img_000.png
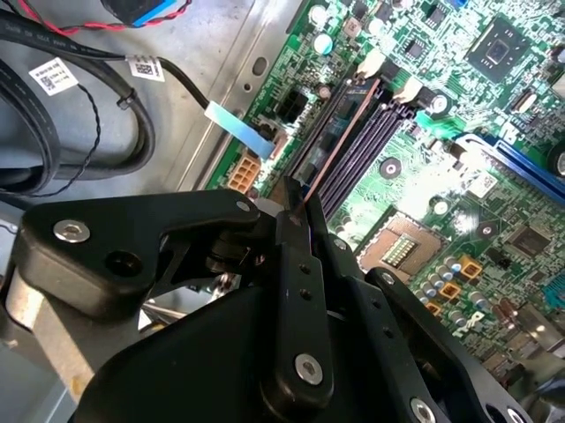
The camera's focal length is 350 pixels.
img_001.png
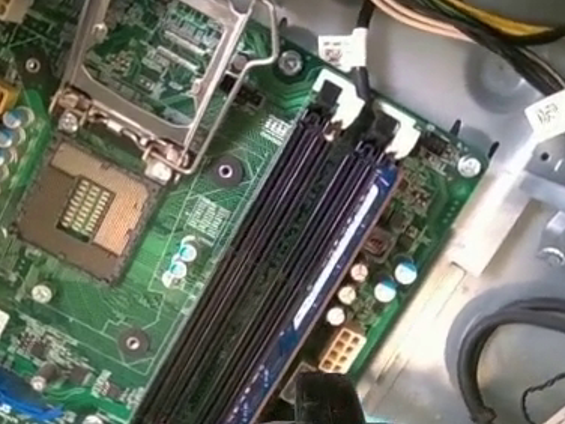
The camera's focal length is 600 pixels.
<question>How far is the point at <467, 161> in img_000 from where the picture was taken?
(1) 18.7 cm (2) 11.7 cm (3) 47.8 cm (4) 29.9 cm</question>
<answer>(1)</answer>
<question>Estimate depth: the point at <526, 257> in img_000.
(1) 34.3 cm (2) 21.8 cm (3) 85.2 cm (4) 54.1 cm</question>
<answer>(2)</answer>
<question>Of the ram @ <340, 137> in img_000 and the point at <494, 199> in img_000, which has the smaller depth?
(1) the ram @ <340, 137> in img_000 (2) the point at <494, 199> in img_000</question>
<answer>(1)</answer>
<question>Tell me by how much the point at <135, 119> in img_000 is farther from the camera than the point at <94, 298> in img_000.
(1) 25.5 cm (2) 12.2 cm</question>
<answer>(2)</answer>
